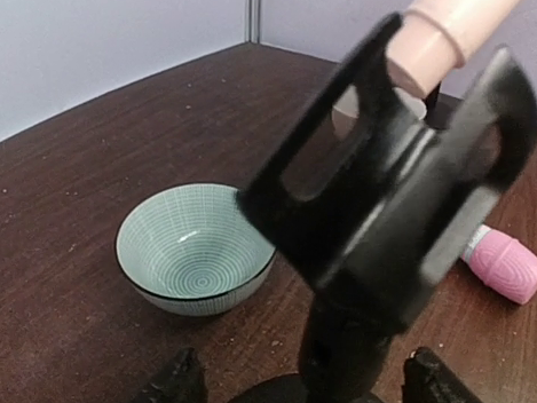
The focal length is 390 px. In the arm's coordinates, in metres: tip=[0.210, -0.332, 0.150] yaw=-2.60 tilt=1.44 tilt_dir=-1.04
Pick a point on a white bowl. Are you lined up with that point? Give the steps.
White bowl: pixel (190, 253)
Where the gripper would land if it went straight down: (304, 368)
Gap right in the image ≈ -0.080 m
Gap up in the image ≈ 0.151 m
Image right, in the arm's axes = (cos(yaw), sin(yaw)) = (cos(-2.60), sin(-2.60)) = (-0.857, -0.516)
Image up, in the arm's axes = (-sin(yaw), cos(yaw)) = (0.516, -0.857)
Move = gap right × image right + gap up × image up = -0.080 × (-0.857, -0.516) + 0.151 × (0.516, -0.857) = (0.146, -0.088) m
Target = tip + move = (0.210, -0.332) + (0.146, -0.088) = (0.356, -0.420) m
Length of the move = √(0.146² + (-0.088)²) = 0.170 m
Lined up (within 0.02 m)? 0.170 ≥ 0.02, so no
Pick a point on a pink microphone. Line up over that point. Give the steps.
Pink microphone: pixel (498, 259)
Where the gripper would land if it went straight down: (304, 368)
Gap right in the image ≈ 0.158 m
Gap up in the image ≈ 0.141 m
Image right, in the arm's axes = (cos(yaw), sin(yaw)) = (cos(-2.60), sin(-2.60)) = (-0.857, -0.516)
Image up, in the arm's axes = (-sin(yaw), cos(yaw)) = (0.516, -0.857)
Move = gap right × image right + gap up × image up = 0.158 × (-0.857, -0.516) + 0.141 × (0.516, -0.857) = (-0.063, -0.202) m
Target = tip + move = (0.210, -0.332) + (-0.063, -0.202) = (0.147, -0.534) m
Length of the move = √((-0.063)² + (-0.202)²) = 0.212 m
Already lined up (within 0.02 m)? 0.212 ≥ 0.02, so no
